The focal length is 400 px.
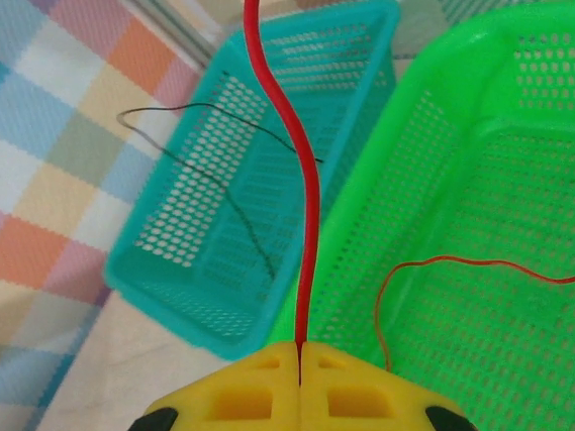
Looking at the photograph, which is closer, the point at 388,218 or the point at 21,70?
the point at 388,218

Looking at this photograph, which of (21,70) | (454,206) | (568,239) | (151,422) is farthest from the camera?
(21,70)

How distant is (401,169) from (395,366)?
16.1cm

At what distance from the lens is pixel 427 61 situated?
0.315m

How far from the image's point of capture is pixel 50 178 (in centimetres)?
57.9

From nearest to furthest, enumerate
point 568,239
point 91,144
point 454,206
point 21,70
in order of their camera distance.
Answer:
1. point 568,239
2. point 454,206
3. point 21,70
4. point 91,144

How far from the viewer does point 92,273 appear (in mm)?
650

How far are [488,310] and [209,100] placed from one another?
0.395 m

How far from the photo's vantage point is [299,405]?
2.55 inches

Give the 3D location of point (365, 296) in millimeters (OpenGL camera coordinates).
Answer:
(64, -67, -327)

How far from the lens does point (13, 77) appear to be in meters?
0.524

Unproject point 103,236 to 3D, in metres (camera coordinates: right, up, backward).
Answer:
(-0.301, -0.035, -0.651)

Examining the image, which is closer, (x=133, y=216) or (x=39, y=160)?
(x=133, y=216)

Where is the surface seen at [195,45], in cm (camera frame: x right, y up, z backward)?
(-15.7, 29.0, -67.7)

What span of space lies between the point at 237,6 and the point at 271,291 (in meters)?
0.436

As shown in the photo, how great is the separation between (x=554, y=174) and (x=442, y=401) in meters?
0.315

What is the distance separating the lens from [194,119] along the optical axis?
1.634 feet

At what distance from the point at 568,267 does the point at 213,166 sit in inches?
15.54

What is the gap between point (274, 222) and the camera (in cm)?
47.0

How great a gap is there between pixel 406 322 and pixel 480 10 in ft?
1.006

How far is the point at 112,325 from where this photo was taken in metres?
0.579

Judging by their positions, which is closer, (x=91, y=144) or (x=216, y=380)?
(x=216, y=380)

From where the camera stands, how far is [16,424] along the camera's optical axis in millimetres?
615
